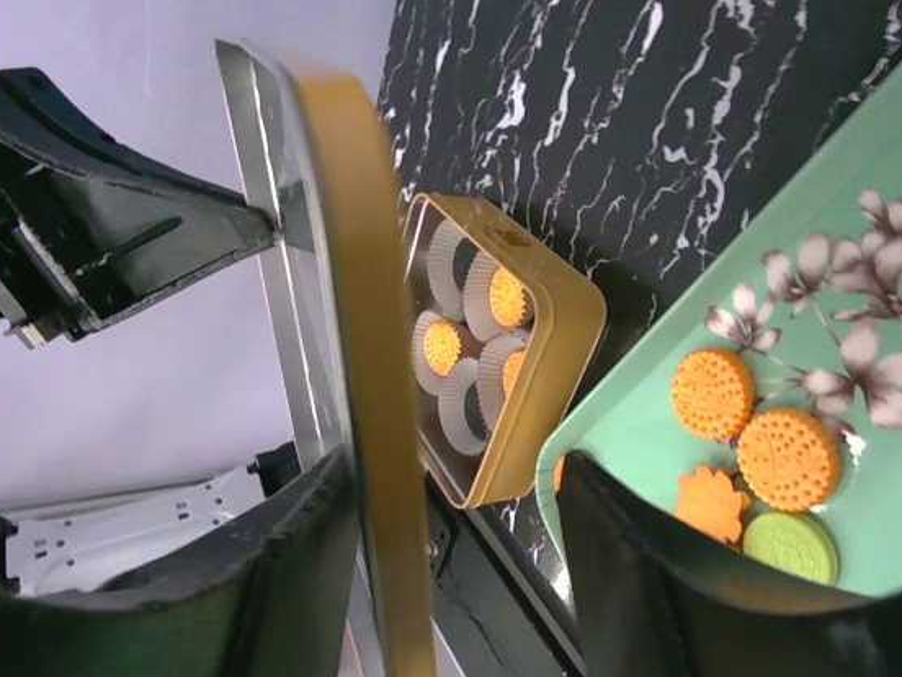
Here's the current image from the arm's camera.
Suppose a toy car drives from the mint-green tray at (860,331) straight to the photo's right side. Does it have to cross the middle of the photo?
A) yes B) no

B

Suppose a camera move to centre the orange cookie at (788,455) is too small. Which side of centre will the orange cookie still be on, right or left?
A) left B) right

B

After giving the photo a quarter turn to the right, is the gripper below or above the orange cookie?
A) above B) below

A

